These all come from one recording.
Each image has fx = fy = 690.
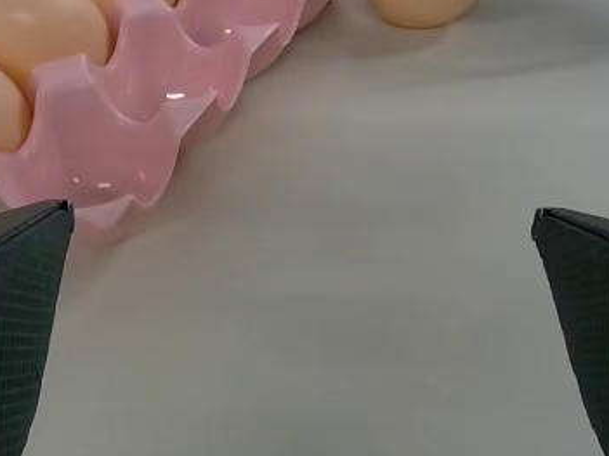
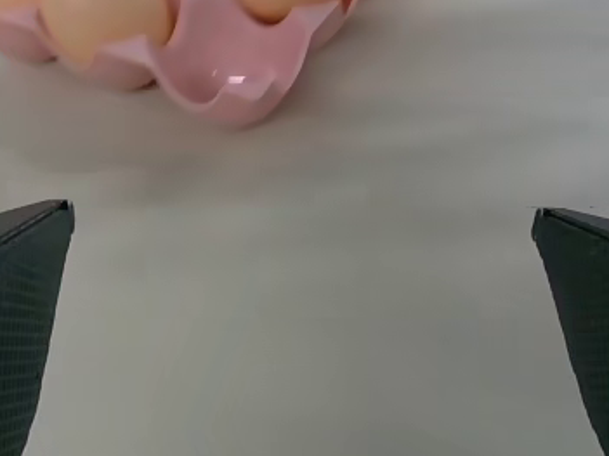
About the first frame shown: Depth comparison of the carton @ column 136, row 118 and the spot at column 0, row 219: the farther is the carton @ column 136, row 118.
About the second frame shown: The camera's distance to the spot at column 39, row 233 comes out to 8.5 cm.
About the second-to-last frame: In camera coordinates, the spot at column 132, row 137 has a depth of 18.1 cm.
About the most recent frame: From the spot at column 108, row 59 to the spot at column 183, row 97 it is 3.1 cm.
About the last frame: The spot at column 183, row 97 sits 19.7 cm from the camera.
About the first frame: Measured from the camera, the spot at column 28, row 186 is 17.7 cm away.
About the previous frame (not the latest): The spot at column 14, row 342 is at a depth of 7.7 cm.
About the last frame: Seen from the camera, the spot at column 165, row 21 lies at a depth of 20.8 cm.
